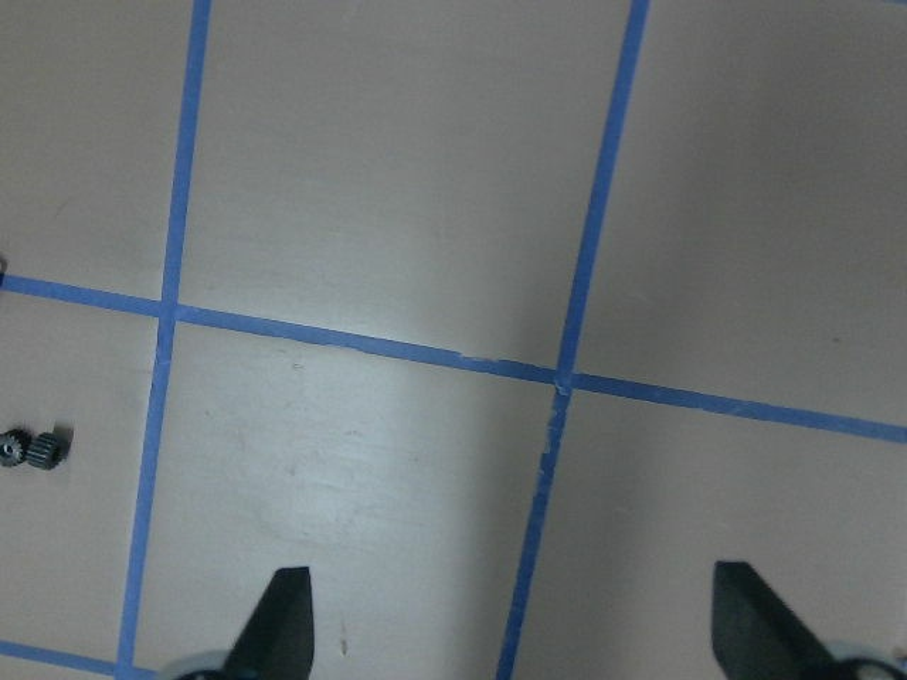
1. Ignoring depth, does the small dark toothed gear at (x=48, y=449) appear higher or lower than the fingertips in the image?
higher
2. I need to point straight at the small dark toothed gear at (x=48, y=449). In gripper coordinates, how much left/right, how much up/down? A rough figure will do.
left 26 centimetres and down 3 centimetres
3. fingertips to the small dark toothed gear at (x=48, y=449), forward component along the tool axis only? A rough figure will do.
23 centimetres
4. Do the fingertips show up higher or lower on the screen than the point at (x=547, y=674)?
higher
